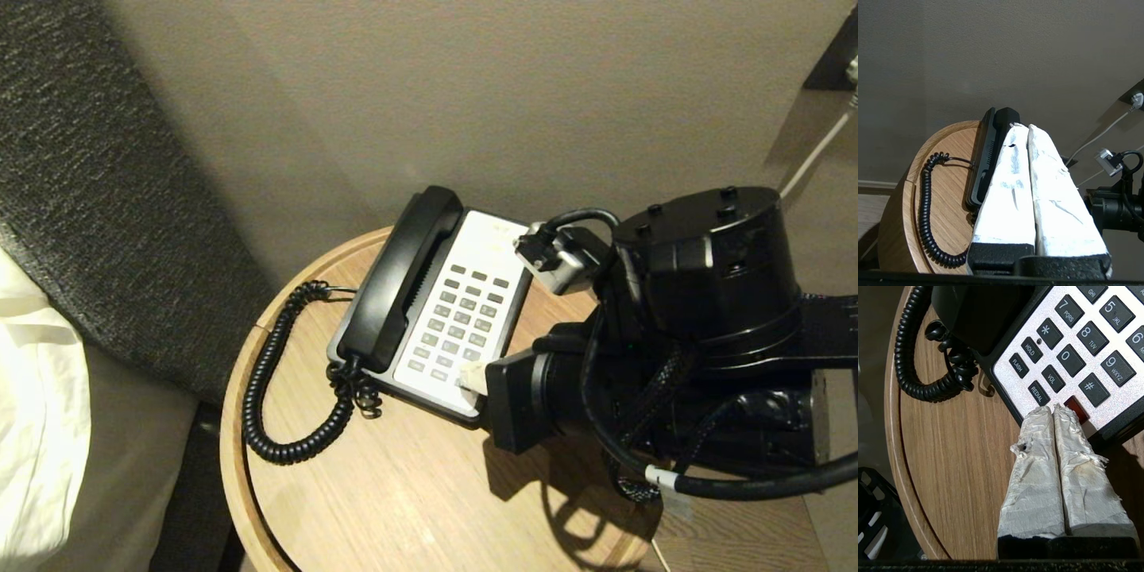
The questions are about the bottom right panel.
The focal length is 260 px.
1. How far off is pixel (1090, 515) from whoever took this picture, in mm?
71 millimeters
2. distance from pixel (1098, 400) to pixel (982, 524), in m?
0.151 meters
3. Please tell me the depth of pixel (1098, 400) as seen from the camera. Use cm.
12.2 centimeters
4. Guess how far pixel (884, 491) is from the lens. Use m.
0.506 meters
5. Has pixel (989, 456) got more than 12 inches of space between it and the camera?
no
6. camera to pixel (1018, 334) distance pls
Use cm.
15.2 centimeters
